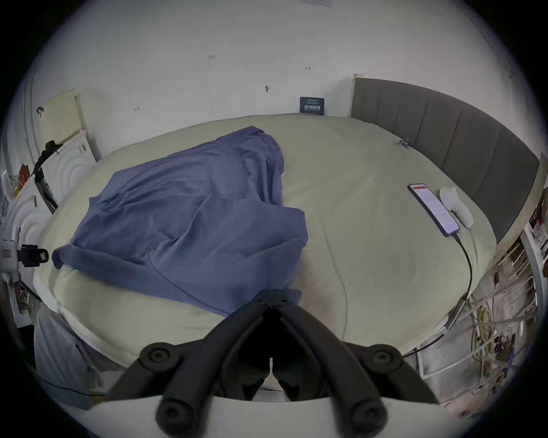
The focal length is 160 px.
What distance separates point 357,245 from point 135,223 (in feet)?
1.237

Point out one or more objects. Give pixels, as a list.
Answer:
- phone [432,209]

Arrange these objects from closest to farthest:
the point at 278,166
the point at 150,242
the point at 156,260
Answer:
the point at 156,260 < the point at 150,242 < the point at 278,166

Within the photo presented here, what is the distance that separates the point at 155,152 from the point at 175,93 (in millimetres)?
613

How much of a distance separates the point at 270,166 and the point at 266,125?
42.4 cm

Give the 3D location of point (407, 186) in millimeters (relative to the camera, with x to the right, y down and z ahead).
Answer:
(327, -82, 306)

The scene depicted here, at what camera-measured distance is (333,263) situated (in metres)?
0.195

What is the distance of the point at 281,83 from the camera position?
0.807 metres

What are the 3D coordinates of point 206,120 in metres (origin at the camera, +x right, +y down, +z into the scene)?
(-0.463, -0.681, 0.921)

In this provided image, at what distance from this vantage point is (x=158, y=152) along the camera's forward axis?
1.746ft

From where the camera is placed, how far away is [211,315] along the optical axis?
0.154 metres

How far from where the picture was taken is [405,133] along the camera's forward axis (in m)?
0.473

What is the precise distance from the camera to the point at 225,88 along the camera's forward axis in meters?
0.788

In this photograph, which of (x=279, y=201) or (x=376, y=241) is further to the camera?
(x=279, y=201)

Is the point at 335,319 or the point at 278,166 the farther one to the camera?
the point at 278,166

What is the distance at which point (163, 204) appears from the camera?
264mm

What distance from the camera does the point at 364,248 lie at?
207 millimetres

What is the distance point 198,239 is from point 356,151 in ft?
1.540
